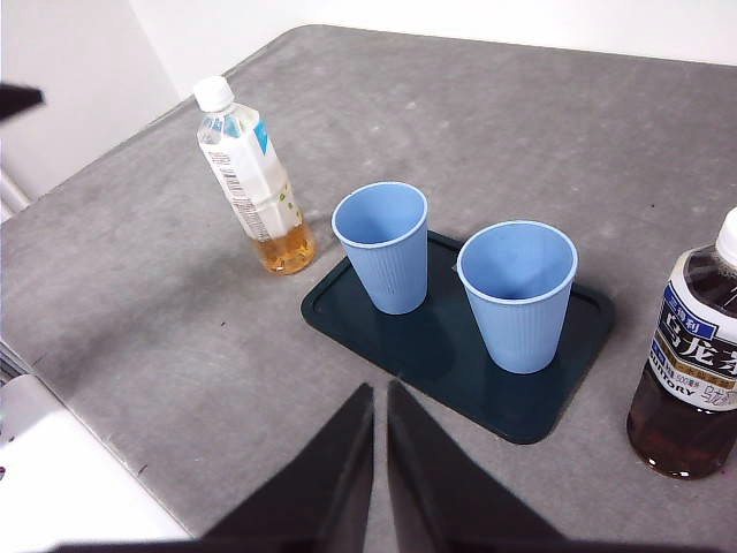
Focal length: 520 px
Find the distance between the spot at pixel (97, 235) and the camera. 70.5cm
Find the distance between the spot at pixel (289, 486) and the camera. 7.8cm
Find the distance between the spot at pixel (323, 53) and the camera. 93.9cm
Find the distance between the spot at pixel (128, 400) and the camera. 50.3cm
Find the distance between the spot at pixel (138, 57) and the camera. 135.4cm
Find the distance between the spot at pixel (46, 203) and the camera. 79.3cm
